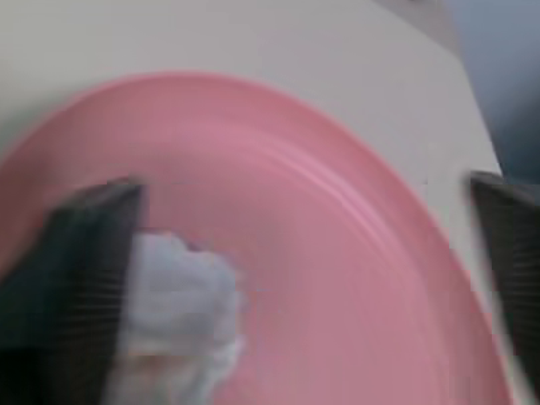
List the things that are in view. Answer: A pink plate, a crumpled white item, a pale tabletop and two dark gripper fingers are in view.
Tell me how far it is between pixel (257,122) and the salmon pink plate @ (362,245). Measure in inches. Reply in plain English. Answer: Pixel (257,122) and the salmon pink plate @ (362,245) are 2.9 in apart.
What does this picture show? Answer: It is a blurry close-up of a round pink plate on a pale surface, with a crumpled white item on it and dark gripper fingers at the edges.
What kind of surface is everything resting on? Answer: A pale, off-white tabletop.
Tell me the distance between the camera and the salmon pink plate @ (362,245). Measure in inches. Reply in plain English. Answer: In this image, the depth of the salmon pink plate @ (362,245) is roughly 9.7 in.
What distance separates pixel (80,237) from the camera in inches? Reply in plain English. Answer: Pixel (80,237) sits 2.8 in from the camera.
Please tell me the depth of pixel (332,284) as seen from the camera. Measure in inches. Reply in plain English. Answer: The photo places pixel (332,284) at a depth of 8.9 in.
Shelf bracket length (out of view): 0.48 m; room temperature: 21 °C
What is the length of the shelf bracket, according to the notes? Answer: The shelf bracket is noted as 0.48 m long.
